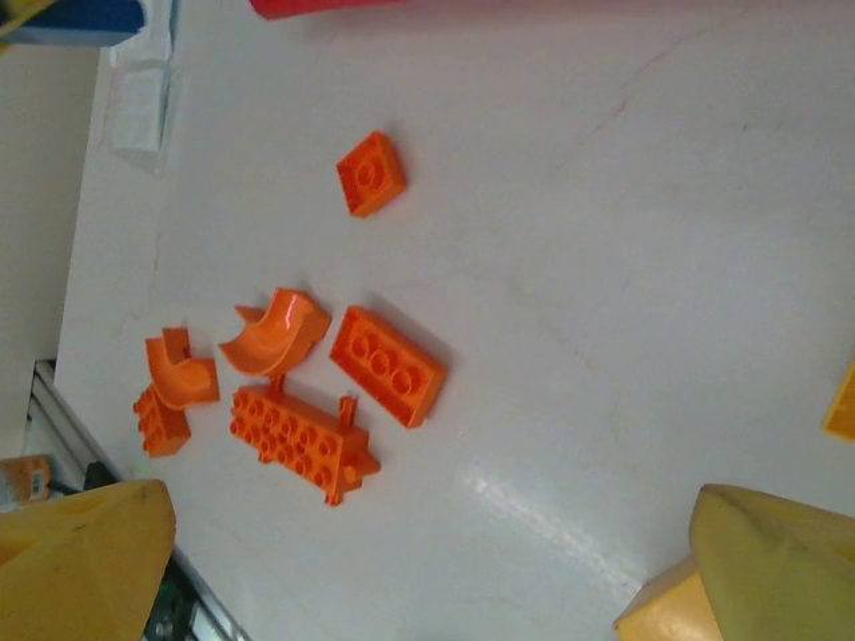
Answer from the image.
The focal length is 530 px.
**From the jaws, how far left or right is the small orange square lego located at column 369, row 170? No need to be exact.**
Left: 3 centimetres

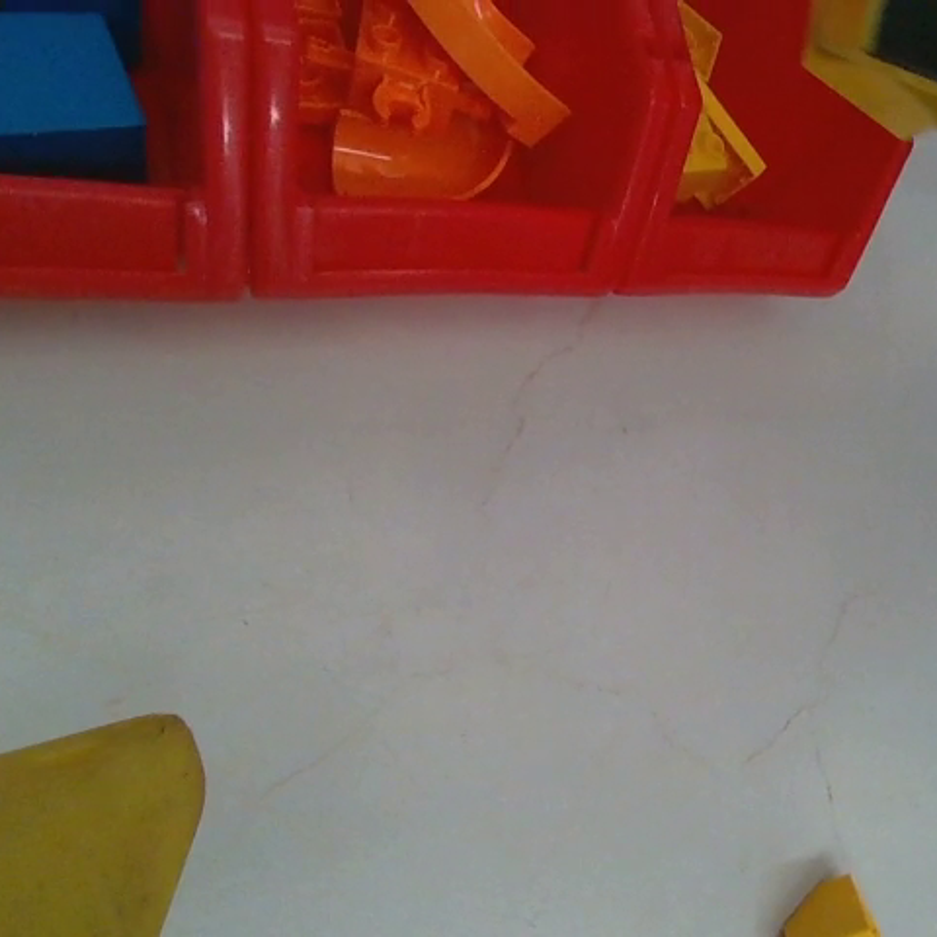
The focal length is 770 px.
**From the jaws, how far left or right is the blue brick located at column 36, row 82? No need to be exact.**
Left: 13 centimetres

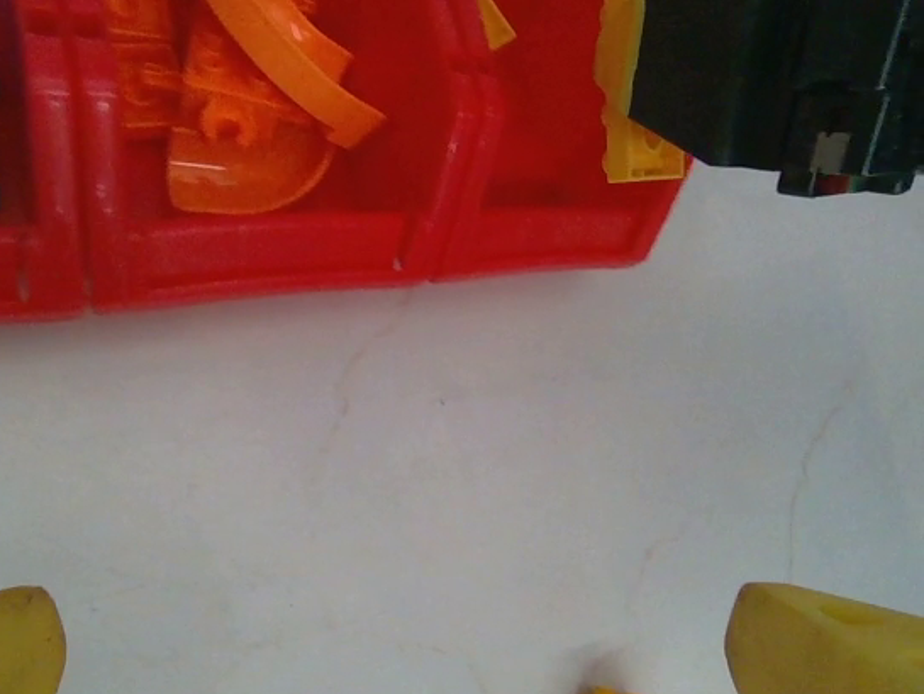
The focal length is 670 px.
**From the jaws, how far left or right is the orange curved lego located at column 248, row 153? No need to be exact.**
Left: 5 centimetres

